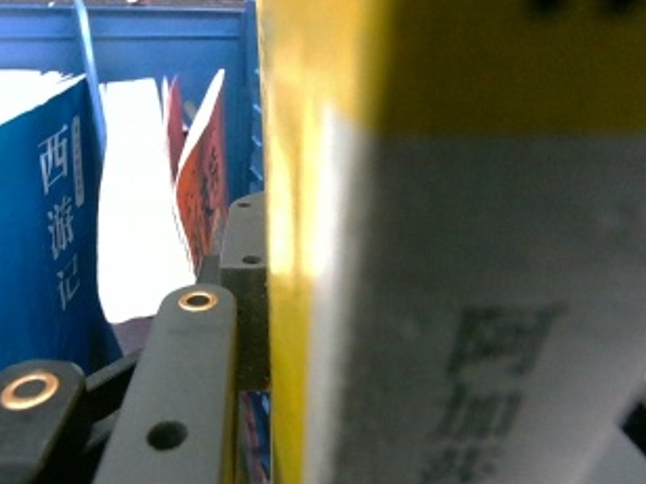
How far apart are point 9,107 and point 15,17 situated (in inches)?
2.38

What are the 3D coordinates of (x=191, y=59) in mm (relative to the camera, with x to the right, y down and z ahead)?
(-68, -95, 230)

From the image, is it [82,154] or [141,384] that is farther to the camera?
[82,154]

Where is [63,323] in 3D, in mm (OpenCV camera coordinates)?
(-128, 41, 212)

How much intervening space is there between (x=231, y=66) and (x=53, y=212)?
0.119 metres

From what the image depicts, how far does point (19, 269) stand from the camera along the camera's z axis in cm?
15.8

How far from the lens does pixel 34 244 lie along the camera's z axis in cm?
17.1

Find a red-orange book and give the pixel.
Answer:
(200, 185)

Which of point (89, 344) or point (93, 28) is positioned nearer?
point (93, 28)

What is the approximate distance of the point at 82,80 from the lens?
0.191 metres

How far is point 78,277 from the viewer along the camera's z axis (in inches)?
8.90

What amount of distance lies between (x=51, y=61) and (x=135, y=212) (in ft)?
0.476

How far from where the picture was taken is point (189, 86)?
23.6cm

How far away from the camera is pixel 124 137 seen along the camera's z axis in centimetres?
14.3

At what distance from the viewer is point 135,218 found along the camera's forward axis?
100 millimetres

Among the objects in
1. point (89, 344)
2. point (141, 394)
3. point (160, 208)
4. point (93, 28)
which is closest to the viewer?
point (141, 394)

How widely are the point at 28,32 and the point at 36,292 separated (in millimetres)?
115

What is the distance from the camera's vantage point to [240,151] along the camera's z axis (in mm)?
259
